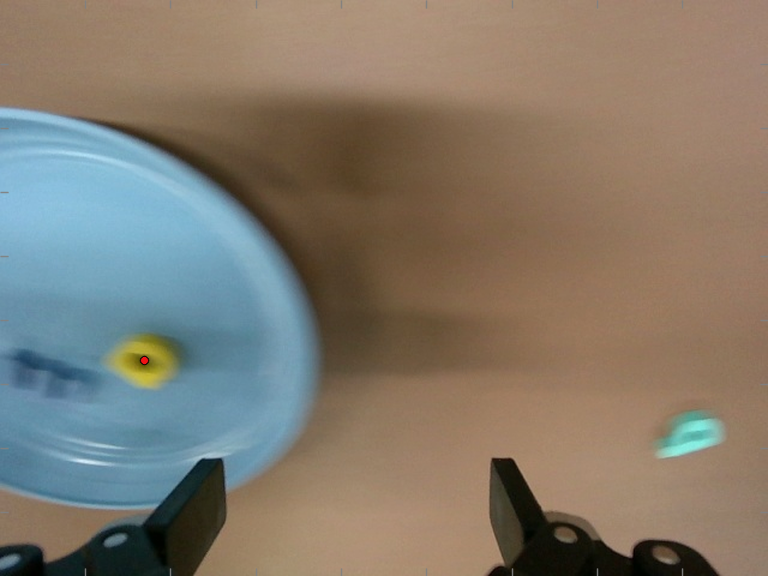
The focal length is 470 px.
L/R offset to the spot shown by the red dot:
0.105 m to the left.
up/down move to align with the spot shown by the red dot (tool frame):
0.025 m up.
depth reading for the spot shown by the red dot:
0.220 m.
